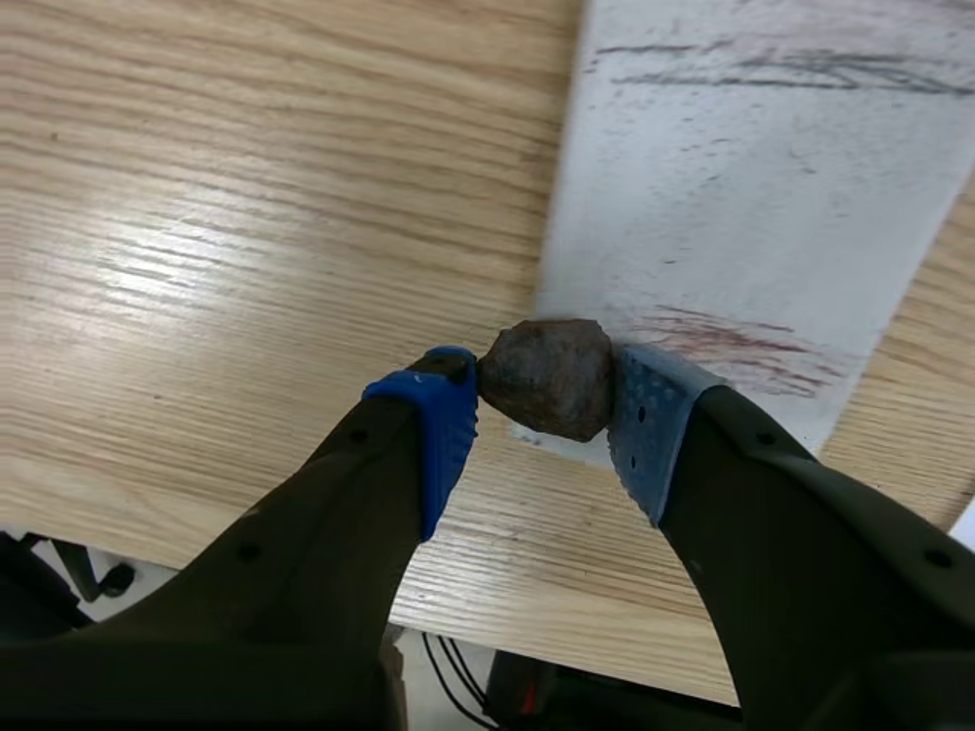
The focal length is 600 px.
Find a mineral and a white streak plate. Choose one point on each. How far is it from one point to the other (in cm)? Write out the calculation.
Mineral: pixel (549, 376), depth ~ 13.3 cm
White streak plate: pixel (732, 200), depth ~ 10.3 cm
Difference in the image plane ~ 4.2 cm
Depth difference = 13.3 - 10.3 = 3.0 cm
Straight-line distance = sqrt(difference in the image plane**2 + depth difference**2) = sqrt(4.2**2 + 3.0**2) = 5.2 cm
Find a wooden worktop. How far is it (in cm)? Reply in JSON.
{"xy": [261, 229], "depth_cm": 12.9}
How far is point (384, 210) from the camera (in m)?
0.12
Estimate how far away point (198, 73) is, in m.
0.11
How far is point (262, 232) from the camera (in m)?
0.13
